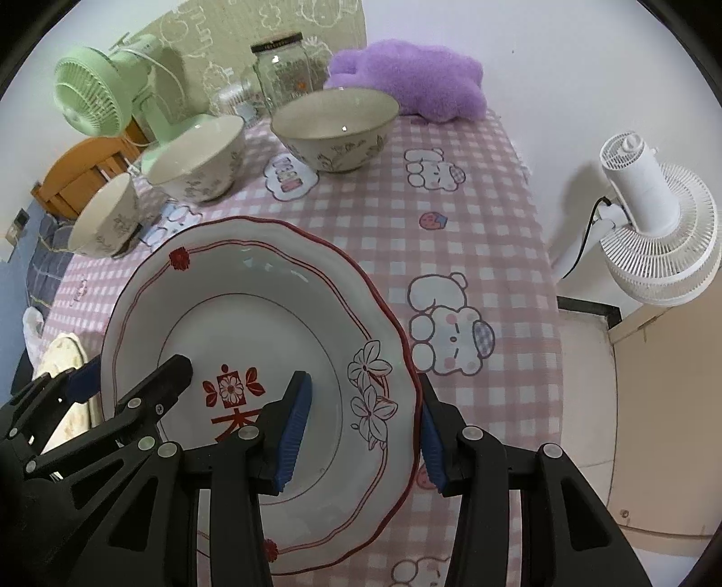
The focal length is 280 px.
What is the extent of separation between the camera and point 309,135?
258 millimetres

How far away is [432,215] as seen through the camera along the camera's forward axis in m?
0.236

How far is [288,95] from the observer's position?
0.292 metres

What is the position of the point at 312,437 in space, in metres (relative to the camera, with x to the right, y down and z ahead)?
(-0.022, 0.061, 0.122)

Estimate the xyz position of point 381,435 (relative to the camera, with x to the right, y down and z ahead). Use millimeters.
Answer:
(9, 49, 101)

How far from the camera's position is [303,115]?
245 mm

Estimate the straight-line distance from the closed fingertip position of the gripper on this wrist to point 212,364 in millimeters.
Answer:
79

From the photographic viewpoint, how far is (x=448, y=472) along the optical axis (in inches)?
2.56

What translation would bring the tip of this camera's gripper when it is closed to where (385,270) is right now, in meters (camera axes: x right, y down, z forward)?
(0.020, -0.067, 0.087)

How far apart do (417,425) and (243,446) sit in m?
0.061

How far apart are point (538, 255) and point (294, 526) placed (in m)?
0.267

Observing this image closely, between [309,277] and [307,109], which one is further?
[307,109]

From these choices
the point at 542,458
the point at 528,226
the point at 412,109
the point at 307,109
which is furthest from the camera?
the point at 412,109

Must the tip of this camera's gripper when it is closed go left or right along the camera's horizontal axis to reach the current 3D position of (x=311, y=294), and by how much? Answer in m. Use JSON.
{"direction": "left", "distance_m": 0.021}

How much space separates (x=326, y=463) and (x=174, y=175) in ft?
1.114

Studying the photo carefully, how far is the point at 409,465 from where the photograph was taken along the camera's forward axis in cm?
9.2

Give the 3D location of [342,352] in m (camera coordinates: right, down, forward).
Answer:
(-0.007, 0.018, 0.115)

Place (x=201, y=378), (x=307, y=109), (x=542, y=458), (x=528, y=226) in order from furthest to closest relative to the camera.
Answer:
(x=307, y=109) → (x=528, y=226) → (x=201, y=378) → (x=542, y=458)

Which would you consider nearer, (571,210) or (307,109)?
(307,109)

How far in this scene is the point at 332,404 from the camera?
121mm

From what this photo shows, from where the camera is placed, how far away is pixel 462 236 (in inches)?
8.79

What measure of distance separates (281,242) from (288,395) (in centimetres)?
6.4

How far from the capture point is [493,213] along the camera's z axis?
0.232 meters

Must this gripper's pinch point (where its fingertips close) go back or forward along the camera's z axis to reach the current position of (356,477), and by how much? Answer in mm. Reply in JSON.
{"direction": "back", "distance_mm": 27}

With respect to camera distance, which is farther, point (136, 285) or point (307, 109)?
point (307, 109)

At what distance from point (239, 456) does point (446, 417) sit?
2.65 inches

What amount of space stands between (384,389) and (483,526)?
65 mm
